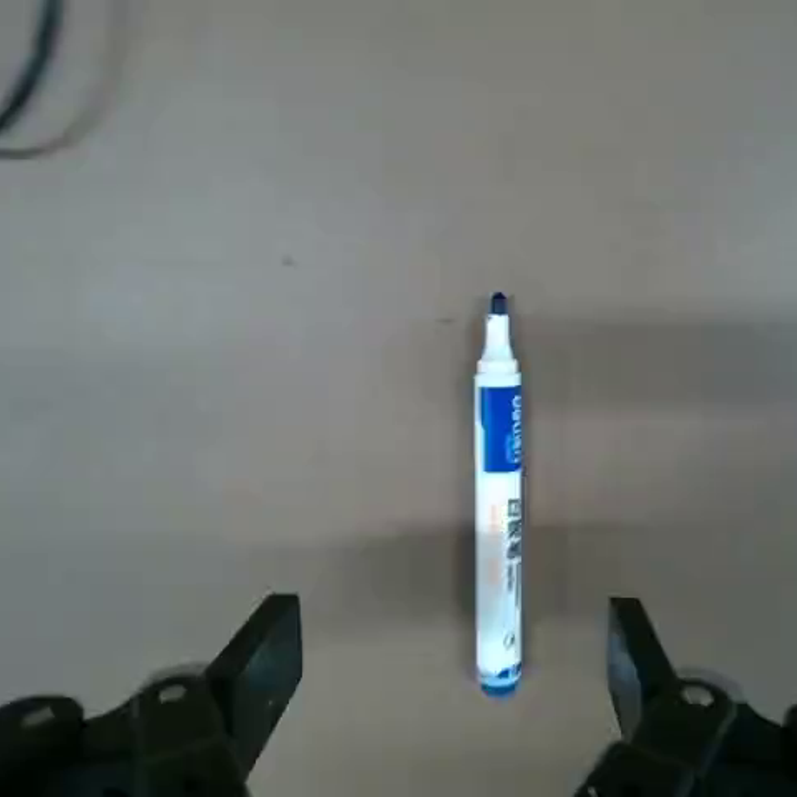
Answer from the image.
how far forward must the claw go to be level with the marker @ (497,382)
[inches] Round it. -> 2 in
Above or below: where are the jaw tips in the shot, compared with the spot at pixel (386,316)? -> below
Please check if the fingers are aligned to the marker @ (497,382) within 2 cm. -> no
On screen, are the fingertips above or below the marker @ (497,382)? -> below
